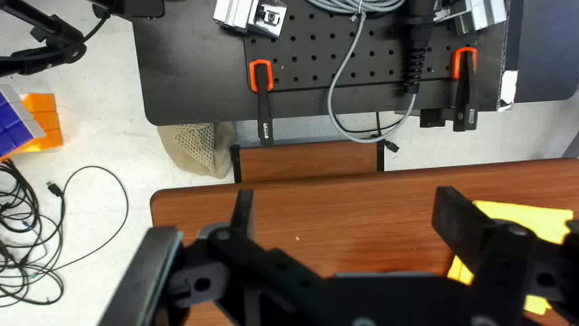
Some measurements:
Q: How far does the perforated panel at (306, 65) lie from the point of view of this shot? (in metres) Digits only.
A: 0.455
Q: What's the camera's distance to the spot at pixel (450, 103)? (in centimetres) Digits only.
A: 49.3
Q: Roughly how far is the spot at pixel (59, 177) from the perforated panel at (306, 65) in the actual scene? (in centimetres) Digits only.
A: 114.0
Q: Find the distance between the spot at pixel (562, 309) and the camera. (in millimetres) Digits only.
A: 112
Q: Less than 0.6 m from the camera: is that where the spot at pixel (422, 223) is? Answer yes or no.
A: Yes.
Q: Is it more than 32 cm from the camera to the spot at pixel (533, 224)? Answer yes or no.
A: Yes.
